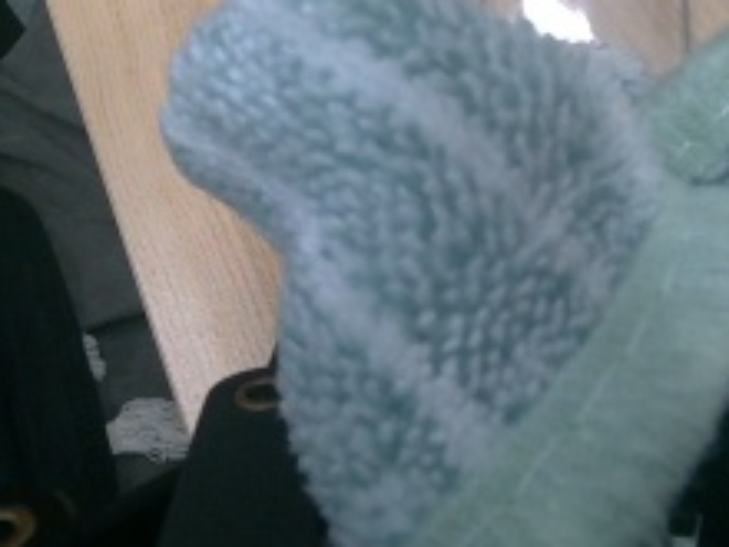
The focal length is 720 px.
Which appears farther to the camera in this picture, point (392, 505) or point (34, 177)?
point (34, 177)

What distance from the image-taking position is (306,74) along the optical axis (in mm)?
71

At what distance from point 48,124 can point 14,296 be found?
7.5 cm

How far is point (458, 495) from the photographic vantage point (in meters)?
0.067

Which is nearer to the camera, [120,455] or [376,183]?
[376,183]

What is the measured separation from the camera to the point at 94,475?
0.233m

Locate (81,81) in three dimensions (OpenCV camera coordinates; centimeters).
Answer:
(-7.0, -4.8, 18.1)

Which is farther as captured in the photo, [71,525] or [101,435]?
[101,435]

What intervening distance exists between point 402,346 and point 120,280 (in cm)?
21.3

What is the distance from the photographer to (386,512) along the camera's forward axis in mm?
66

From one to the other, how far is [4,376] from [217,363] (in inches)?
4.54

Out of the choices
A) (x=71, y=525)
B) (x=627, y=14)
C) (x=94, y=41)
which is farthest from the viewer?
(x=94, y=41)

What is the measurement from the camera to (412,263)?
0.229ft

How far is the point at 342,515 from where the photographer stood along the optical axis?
66mm

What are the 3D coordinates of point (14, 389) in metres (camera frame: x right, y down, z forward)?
(-0.107, 0.035, 0.232)

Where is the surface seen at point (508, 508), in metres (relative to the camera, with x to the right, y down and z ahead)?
(0.013, 0.021, 0.066)

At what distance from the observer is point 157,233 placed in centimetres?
16.4

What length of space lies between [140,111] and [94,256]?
109 mm

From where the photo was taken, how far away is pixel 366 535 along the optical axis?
6.5cm

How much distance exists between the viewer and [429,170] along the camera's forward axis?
7.0 cm

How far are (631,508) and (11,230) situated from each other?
0.254 metres

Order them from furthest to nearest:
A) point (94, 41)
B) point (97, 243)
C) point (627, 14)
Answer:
point (97, 243)
point (94, 41)
point (627, 14)
